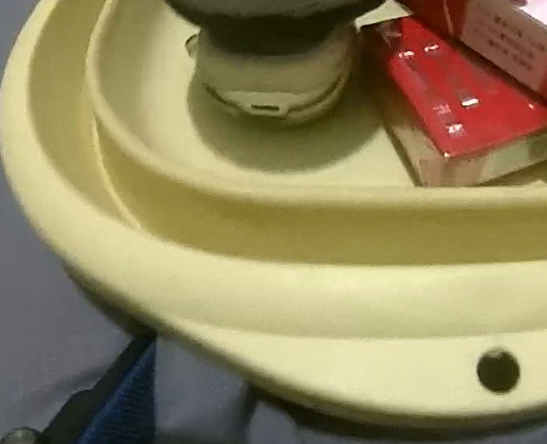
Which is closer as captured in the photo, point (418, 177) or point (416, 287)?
point (416, 287)

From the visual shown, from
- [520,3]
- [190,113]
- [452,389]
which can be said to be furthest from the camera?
[190,113]

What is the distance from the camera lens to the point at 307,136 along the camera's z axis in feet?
0.471

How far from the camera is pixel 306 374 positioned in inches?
2.74

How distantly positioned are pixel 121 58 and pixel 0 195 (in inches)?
2.56

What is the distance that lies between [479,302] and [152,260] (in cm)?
5.5

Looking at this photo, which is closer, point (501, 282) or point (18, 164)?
point (501, 282)

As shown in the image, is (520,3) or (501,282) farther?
(520,3)

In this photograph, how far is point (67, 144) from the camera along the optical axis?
0.124 metres

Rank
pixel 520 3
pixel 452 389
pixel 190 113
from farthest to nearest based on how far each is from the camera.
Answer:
1. pixel 190 113
2. pixel 520 3
3. pixel 452 389

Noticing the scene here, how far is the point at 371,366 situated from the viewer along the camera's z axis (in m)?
0.068

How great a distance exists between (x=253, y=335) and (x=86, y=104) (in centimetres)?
10.4

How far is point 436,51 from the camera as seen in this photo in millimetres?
120

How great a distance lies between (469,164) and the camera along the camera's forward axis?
0.109 m

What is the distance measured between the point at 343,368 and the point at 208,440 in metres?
0.048

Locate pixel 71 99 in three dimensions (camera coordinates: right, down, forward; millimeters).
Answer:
(-65, -37, 137)

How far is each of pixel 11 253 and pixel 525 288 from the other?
0.146 m

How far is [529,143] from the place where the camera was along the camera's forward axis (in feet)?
0.354

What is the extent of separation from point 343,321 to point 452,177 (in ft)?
0.197

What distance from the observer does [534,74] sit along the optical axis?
0.104 meters

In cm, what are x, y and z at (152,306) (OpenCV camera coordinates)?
(-2.1, 1.4, 8.0)

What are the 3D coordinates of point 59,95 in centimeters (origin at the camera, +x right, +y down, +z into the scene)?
(-6.7, -3.8, 13.2)

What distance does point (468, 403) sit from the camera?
0.063m
